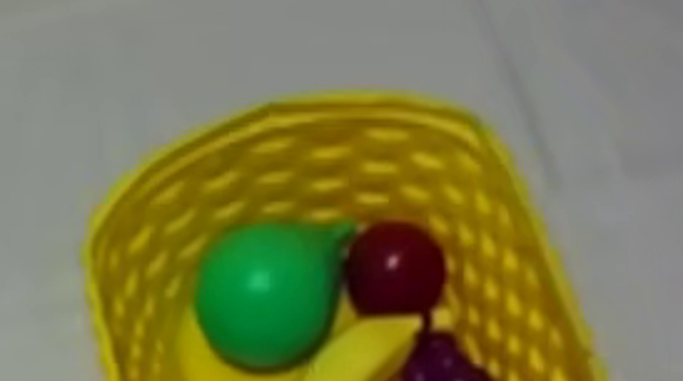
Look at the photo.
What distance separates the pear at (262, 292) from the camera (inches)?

16.1 in.

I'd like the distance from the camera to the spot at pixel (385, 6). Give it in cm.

56.4 cm.

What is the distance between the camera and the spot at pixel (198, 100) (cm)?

53.0 cm.

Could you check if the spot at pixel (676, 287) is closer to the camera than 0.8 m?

Yes.

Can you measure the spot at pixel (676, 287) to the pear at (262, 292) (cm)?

21.3 cm.

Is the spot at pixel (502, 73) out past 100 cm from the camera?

No.

